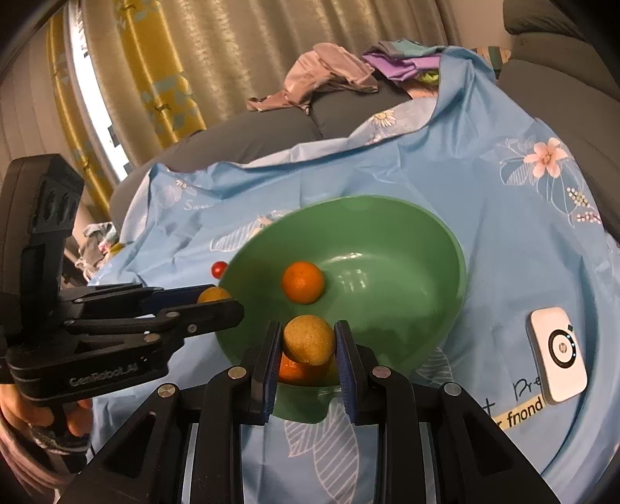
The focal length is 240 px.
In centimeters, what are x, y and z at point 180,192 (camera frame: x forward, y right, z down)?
(59.2, -36.9, -21.2)

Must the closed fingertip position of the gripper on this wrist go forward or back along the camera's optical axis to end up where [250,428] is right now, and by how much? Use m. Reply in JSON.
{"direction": "forward", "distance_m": 0.033}

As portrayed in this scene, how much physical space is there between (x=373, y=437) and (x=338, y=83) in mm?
708

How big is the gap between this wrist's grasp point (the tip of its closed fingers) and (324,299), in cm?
12.2

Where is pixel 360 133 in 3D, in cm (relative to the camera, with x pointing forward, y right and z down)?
(48.8, 12.1, -31.1)

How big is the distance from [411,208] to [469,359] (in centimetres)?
14.3

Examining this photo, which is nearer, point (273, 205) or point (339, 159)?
point (273, 205)

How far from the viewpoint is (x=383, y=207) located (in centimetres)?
23.1

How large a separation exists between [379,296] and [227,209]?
42.4cm

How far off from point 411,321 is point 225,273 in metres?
0.177

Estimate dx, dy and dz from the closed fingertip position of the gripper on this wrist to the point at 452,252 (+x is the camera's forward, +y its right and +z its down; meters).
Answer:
(0.025, 0.105, -0.046)

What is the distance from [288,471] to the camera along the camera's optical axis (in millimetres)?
132

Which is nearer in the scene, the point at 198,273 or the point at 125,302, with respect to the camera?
the point at 125,302

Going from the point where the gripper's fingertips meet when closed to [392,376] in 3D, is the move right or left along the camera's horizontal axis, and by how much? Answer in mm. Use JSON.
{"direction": "right", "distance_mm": 28}

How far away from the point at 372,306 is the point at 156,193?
66.4 cm

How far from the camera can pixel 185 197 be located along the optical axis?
599mm

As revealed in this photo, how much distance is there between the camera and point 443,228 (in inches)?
6.62

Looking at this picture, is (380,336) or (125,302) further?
(380,336)

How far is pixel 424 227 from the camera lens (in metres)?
0.195

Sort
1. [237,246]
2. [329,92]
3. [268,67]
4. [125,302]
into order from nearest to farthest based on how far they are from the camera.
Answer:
[125,302] → [237,246] → [329,92] → [268,67]

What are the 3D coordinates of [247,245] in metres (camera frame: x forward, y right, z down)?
(0.240, -0.064, -0.021)

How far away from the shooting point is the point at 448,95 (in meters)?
0.371

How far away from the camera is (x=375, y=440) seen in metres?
0.135

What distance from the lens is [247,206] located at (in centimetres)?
50.4

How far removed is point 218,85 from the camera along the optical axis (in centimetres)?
75.5

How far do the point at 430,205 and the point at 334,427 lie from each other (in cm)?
32.8

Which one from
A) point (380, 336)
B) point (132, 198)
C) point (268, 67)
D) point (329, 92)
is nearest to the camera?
point (380, 336)
